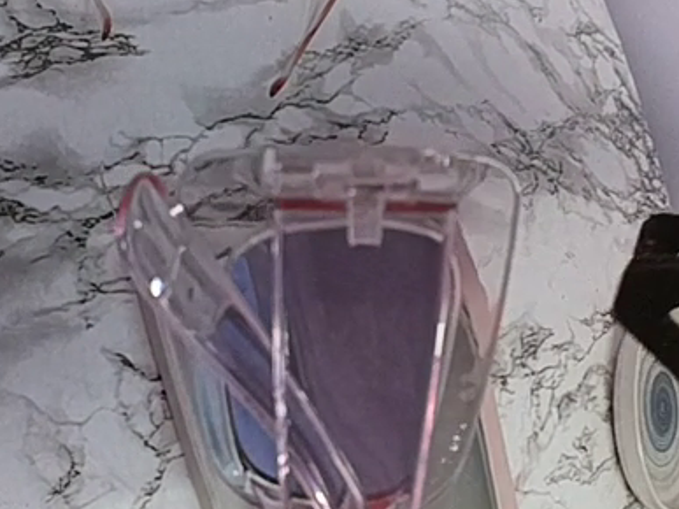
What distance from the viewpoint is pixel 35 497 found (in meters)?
0.182

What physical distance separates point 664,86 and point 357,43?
0.493 metres

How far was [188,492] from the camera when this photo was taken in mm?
218

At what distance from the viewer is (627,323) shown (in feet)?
0.442

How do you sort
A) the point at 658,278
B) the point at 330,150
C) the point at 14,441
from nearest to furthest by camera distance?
the point at 658,278
the point at 14,441
the point at 330,150

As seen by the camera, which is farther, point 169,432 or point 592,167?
point 592,167

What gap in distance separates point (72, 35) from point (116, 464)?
17.8cm

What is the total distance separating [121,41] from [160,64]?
2.1 centimetres

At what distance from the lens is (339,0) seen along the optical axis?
0.331 m

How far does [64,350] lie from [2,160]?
7.6 centimetres

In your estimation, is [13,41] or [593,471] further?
[593,471]

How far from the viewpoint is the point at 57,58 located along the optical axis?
0.222 m

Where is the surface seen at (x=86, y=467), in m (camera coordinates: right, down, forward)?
(-0.094, 0.078, 0.196)

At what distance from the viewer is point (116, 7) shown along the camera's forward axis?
9.59 inches

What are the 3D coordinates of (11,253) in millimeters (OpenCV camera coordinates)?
(-122, -1, 198)

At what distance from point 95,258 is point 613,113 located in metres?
0.504

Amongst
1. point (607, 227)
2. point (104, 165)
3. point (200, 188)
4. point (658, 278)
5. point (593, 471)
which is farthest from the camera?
point (607, 227)

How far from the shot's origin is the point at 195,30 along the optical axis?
10.50 inches

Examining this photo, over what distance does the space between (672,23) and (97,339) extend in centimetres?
71.3

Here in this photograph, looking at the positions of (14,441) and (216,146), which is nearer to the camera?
(14,441)

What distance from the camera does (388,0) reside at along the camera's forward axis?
0.359 metres

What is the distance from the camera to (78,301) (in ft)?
0.688

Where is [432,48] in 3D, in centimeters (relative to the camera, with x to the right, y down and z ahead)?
(6.1, -13.7, 37.5)
